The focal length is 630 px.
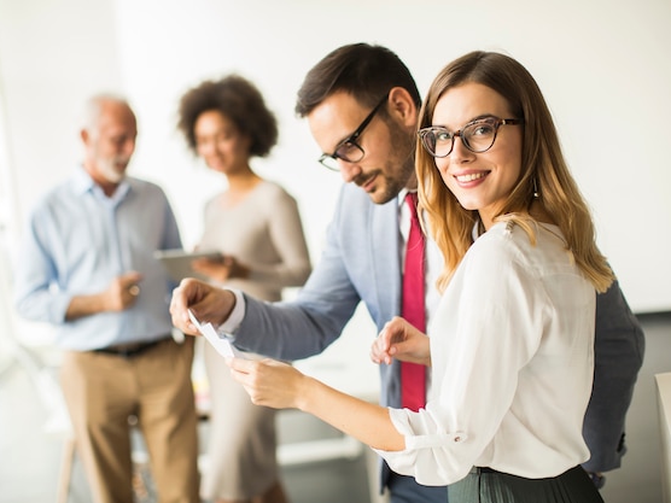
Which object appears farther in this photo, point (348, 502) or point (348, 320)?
point (348, 502)

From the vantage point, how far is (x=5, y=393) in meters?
4.94

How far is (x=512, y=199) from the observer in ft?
3.29

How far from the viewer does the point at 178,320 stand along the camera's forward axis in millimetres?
1303

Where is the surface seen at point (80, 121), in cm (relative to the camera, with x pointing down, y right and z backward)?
(-53, -103, -253)

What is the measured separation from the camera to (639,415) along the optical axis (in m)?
1.35

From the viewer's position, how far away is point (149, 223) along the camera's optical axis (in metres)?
2.44

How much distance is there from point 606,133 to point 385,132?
470 mm

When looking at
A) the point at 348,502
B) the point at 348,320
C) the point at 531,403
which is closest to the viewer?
the point at 531,403

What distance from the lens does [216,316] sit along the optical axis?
1.39 metres

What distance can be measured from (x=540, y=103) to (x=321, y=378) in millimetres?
1158

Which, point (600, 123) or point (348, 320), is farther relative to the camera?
point (348, 320)

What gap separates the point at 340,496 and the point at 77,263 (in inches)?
62.7

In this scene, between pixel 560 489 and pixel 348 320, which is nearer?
pixel 560 489

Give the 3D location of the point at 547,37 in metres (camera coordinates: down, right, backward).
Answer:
(-0.44, 0.44, -1.30)

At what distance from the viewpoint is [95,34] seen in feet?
7.66

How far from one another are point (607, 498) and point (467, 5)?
111cm

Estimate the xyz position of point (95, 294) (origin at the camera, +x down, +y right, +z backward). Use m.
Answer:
(0.17, -0.92, -2.39)

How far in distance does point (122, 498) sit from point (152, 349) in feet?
2.07

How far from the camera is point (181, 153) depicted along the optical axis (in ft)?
7.92

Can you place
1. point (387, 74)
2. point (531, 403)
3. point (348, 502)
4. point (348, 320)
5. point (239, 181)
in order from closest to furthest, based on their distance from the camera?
point (531, 403) < point (387, 74) < point (348, 320) < point (239, 181) < point (348, 502)

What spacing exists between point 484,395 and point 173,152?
1.84 m

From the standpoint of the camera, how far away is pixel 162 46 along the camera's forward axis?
211 centimetres
